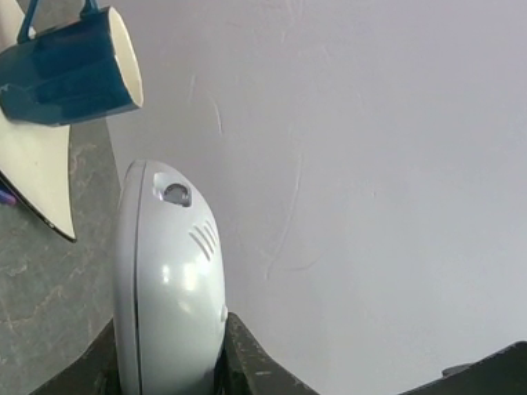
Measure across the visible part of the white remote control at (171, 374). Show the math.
Actual size ≈ 1.7 cm
Edges: (119, 374), (214, 374)
Apparent size = 214 − 119 = 95 px
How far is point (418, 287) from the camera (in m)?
0.783
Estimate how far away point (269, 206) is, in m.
0.817
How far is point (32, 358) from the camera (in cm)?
43.7
